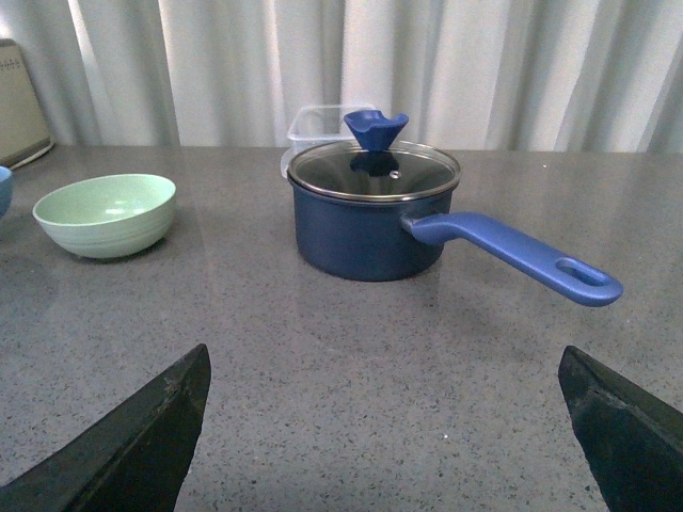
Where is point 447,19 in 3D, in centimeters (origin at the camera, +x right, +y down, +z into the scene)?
(16.9, -38.6, 67.3)

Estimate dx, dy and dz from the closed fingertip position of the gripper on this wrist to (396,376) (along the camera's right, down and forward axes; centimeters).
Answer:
(3.0, 5.8, 19.9)

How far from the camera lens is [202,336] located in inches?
13.16

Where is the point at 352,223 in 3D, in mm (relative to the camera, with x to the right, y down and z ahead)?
(9, -32, 366)

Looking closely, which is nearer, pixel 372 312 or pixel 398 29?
pixel 372 312

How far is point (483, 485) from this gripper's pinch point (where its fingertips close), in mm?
177

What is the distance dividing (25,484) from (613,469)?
0.333 ft

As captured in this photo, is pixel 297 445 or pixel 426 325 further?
pixel 426 325

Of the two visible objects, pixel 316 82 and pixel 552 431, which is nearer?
pixel 552 431

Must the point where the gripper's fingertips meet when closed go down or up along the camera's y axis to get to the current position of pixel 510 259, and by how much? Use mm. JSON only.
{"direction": "up", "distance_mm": 23}

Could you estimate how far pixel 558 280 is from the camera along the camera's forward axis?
0.772 ft

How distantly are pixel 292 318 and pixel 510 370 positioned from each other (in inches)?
6.79

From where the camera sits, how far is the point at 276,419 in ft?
0.874

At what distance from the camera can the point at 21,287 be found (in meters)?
0.392

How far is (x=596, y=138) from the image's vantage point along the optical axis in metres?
0.799

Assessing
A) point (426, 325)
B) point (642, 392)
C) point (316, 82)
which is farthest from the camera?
point (316, 82)

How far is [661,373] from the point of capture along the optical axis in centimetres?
30.3

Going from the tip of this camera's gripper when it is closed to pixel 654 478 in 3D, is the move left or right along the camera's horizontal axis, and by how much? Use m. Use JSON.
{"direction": "right", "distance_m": 0.047}

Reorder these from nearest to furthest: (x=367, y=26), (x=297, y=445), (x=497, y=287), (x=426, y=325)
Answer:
(x=297, y=445)
(x=426, y=325)
(x=497, y=287)
(x=367, y=26)

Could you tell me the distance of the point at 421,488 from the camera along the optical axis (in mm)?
229

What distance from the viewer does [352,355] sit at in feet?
1.039

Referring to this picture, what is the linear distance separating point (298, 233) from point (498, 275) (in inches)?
7.96

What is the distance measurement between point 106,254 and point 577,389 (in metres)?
0.431

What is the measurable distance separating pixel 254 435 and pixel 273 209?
33.6 cm

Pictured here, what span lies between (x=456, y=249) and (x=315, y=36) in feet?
1.525

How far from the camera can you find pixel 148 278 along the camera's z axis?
0.405 meters

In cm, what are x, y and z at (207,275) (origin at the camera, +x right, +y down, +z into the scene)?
(-13.0, 1.4, 41.1)
